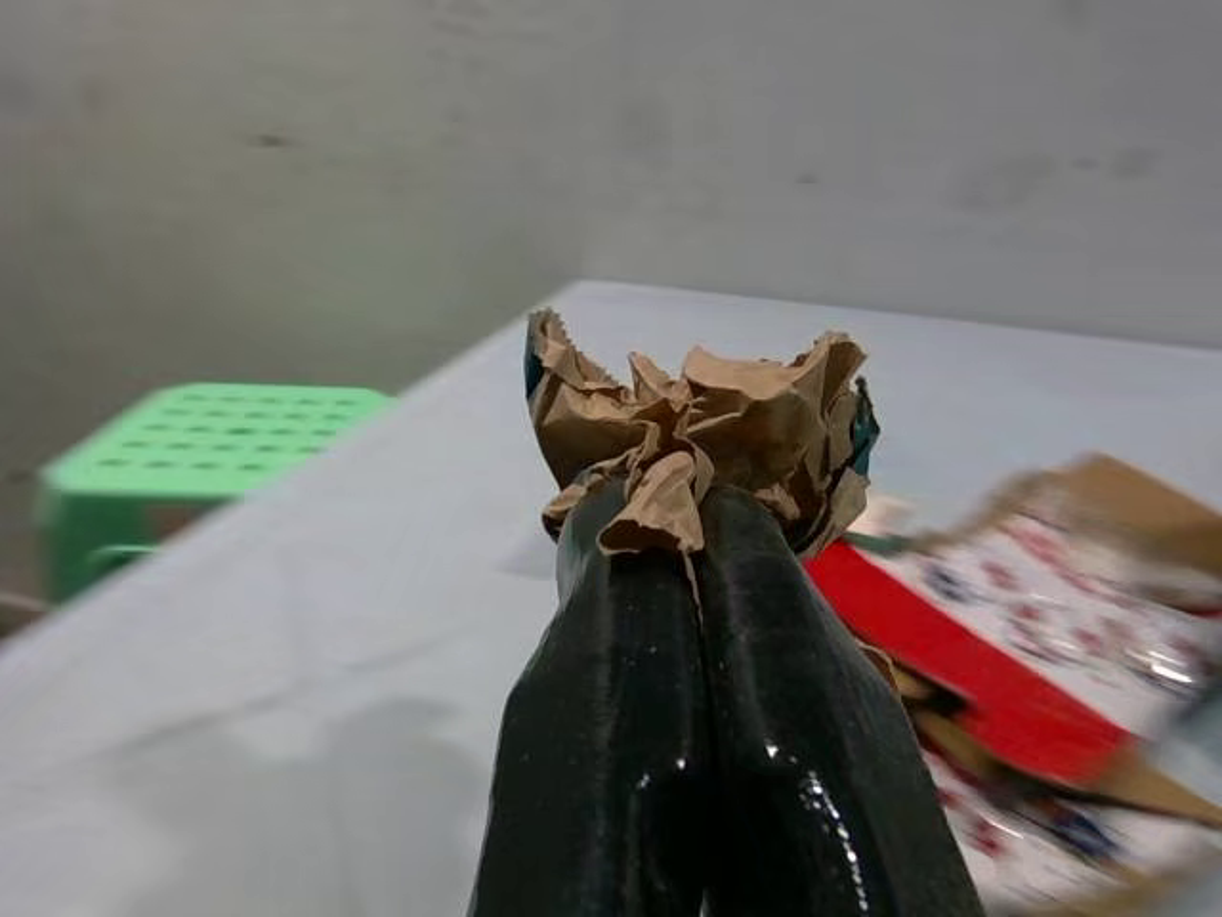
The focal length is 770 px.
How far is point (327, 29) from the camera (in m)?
0.80
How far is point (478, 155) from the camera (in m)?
0.83
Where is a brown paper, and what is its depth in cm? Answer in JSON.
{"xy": [760, 428], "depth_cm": 11.3}
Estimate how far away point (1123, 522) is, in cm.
28.5
